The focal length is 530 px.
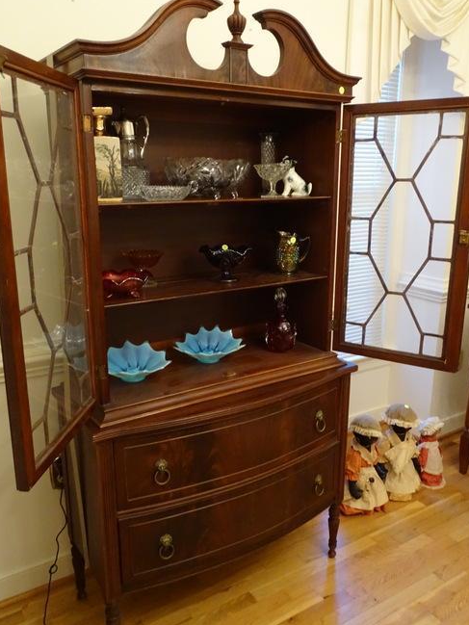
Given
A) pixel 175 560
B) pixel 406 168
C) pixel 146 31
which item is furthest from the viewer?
pixel 406 168

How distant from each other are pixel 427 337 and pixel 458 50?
4.39ft

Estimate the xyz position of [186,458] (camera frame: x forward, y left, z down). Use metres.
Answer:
(1.65, 0.15, 0.45)

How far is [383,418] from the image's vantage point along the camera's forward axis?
2.71m

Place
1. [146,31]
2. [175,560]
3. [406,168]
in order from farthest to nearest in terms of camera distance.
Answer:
1. [406,168]
2. [175,560]
3. [146,31]

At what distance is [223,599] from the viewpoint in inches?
76.8

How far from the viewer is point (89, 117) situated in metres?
1.40

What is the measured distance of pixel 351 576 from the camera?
2051 mm

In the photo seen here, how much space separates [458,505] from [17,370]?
7.10 feet

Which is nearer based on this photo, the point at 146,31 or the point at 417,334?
the point at 146,31

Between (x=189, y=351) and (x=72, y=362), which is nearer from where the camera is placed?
(x=72, y=362)

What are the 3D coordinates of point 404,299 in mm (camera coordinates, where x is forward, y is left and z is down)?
(2120, -682, -50)

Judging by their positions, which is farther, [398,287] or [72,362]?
[398,287]

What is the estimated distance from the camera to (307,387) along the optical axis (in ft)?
6.03

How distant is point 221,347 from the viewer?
1965 mm

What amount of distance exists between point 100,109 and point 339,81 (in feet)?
2.75

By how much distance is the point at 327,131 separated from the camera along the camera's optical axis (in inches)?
74.8

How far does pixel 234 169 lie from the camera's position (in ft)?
6.17

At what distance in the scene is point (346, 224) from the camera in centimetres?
199

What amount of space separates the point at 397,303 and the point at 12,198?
1.52m

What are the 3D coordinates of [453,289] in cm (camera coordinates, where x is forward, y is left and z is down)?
(196, -81, -9)

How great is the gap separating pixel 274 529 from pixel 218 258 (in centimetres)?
98

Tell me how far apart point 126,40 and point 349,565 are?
6.56 ft
